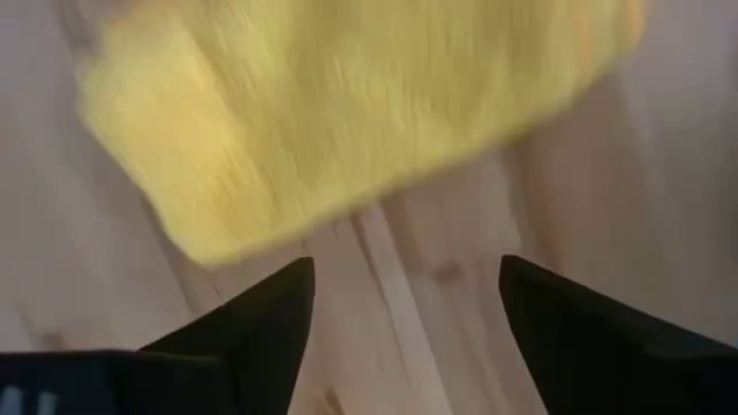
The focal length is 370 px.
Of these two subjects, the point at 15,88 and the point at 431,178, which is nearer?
the point at 431,178

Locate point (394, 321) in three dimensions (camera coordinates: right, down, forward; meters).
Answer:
(0.008, 0.043, 0.142)

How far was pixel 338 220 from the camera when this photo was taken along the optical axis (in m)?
0.14

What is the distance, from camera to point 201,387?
50 mm

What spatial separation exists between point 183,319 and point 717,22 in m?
0.21

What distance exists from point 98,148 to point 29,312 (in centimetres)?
9.0

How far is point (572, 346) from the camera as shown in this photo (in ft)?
0.24

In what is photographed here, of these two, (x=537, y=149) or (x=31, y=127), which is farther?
(x=31, y=127)

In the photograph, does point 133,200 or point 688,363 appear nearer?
point 688,363

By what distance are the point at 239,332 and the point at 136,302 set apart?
0.419 feet

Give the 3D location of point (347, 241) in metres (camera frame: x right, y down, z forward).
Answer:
(-0.010, 0.012, 0.139)

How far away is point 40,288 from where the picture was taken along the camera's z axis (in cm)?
16.7

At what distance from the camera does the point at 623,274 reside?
12.5 centimetres

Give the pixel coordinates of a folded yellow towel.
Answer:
(347,105)

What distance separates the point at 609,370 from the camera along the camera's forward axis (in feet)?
0.21

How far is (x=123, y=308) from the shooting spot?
162 mm

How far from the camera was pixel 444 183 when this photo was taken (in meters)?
0.13

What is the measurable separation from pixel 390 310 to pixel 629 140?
0.326ft
